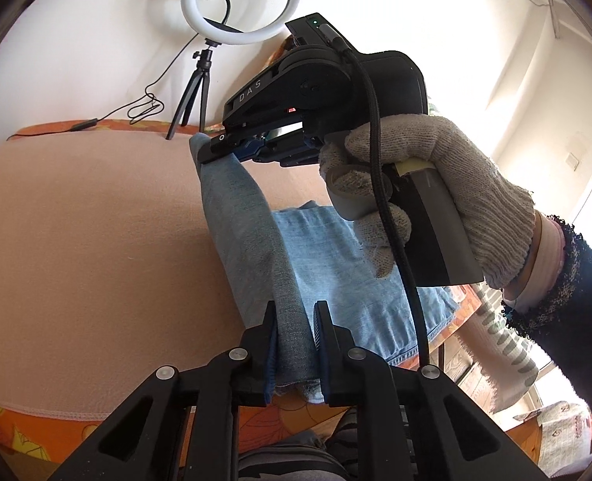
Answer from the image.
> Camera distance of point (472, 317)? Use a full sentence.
Along the camera's viewing axis, point (472, 317) is 54.8 centimeters out.
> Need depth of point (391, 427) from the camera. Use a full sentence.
Point (391, 427) sits 4.3 centimeters from the camera.
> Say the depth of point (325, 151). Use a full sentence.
From where the picture was taken, point (325, 151) is about 13.8 centimeters away.
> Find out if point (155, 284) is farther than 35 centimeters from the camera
no
